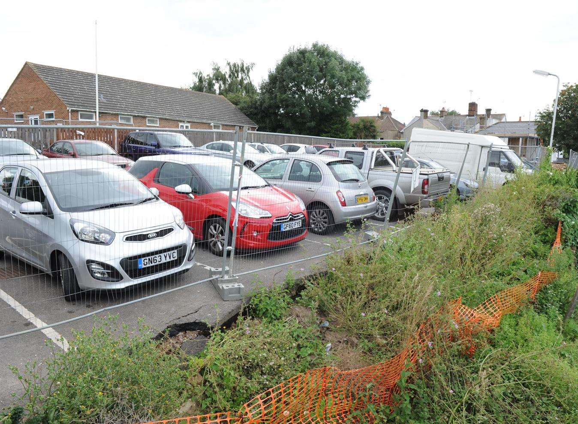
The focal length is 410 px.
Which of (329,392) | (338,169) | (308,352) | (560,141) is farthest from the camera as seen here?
(560,141)

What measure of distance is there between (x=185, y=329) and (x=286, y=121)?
3362cm

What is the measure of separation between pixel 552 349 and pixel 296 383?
2385 millimetres

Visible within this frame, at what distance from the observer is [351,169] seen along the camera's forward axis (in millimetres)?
8414

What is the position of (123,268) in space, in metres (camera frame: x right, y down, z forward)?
(-1.77, 0.60, 4.34)

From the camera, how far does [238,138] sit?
4.99 m

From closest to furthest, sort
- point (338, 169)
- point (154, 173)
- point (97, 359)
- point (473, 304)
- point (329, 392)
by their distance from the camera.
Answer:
point (97, 359), point (329, 392), point (473, 304), point (154, 173), point (338, 169)

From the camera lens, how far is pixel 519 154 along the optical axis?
17.2 m

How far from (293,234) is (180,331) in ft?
7.84

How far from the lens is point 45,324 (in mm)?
4074

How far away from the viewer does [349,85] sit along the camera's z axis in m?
36.3

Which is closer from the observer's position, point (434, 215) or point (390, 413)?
point (390, 413)

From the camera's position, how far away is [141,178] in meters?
6.09

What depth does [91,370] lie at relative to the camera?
2.75 metres

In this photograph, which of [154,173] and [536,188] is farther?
[536,188]

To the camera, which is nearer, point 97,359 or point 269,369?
point 97,359

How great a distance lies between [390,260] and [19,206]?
433cm

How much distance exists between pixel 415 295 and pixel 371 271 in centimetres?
71

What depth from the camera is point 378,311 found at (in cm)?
484

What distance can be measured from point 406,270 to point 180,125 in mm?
28199

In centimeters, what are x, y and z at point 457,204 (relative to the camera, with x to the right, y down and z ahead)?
(389, -18, 940)

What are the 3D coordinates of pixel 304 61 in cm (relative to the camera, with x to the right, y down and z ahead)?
(138, -1332, 3588)

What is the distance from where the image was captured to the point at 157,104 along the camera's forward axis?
101 feet
